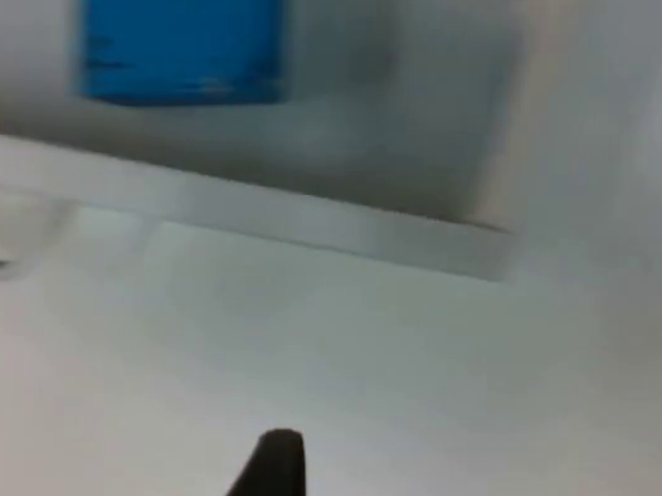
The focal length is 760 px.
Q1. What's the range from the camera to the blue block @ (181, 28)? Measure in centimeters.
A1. 19.0 cm.

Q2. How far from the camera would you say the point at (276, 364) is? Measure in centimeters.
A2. 25.2 cm.

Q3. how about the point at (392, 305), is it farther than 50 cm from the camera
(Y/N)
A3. N.

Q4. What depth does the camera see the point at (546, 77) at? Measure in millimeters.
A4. 260 mm.

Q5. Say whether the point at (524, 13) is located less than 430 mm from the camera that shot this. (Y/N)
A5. Y.

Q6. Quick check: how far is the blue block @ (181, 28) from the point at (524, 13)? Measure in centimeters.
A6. 12.6 cm.

